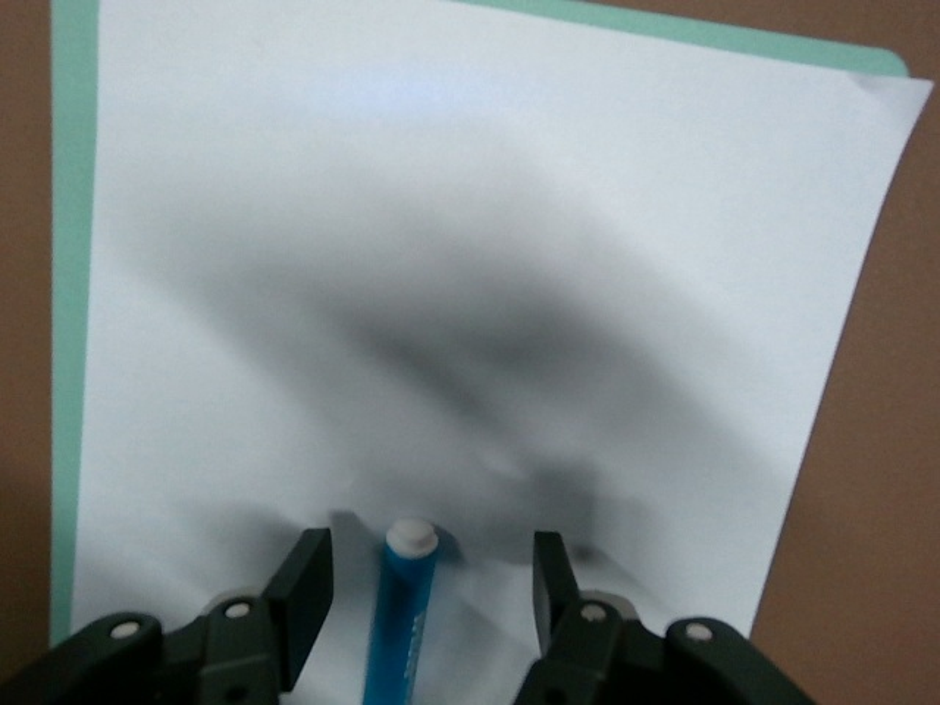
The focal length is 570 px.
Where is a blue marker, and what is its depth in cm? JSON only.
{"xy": [398, 611], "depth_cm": 16.5}
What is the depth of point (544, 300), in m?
0.157
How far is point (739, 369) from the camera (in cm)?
15.8
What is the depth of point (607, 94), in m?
0.146
